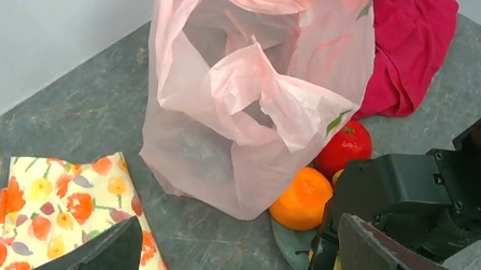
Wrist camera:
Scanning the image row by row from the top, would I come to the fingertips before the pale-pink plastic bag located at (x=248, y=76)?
No.

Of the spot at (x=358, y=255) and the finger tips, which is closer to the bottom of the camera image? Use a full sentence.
The spot at (x=358, y=255) is closer to the bottom edge than the finger tips.

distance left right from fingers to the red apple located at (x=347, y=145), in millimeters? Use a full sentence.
Measured sideways from the fingers, the position of the red apple located at (x=347, y=145) is 131 mm right.

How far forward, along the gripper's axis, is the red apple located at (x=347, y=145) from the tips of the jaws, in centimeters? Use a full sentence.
The red apple located at (x=347, y=145) lies ahead of the gripper tips, along the gripper axis, by 28.3 cm.

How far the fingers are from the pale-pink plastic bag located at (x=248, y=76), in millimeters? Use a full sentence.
The pale-pink plastic bag located at (x=248, y=76) is located 225 mm from the end effector's fingertips.

